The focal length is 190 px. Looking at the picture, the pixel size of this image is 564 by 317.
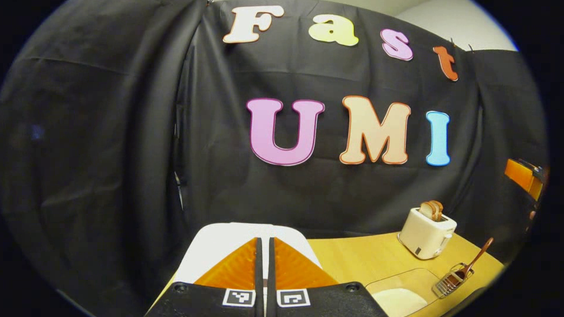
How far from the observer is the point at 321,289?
2.77 inches

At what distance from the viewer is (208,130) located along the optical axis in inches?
28.65

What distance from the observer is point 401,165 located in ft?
2.436

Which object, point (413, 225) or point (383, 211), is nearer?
point (413, 225)

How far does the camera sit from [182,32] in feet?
1.911

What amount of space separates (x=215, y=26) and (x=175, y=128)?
25.57 inches

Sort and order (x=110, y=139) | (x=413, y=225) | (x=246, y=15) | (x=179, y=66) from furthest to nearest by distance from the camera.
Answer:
(x=246, y=15) → (x=179, y=66) → (x=413, y=225) → (x=110, y=139)

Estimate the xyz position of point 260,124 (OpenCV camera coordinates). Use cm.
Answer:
(-8.6, -15.6, 74.9)

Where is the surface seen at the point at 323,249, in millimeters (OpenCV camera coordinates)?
(156, 372, 597)

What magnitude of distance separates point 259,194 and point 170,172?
39.2 cm

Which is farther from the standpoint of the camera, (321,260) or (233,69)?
(233,69)

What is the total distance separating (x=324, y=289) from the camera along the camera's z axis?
0.231ft

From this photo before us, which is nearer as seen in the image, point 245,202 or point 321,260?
point 321,260

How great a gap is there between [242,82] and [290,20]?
1.503 ft

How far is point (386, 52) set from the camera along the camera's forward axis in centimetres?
68.9

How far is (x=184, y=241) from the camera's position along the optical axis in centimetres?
74.4

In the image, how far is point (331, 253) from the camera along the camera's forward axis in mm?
574

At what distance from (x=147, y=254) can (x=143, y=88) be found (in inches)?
28.64

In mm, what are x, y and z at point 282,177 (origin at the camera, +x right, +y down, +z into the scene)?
(4, 87, 768)

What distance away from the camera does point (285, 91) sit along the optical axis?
73.0cm

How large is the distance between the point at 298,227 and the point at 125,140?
0.785m

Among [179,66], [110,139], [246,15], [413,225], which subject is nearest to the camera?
[110,139]

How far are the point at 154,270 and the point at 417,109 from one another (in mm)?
1459
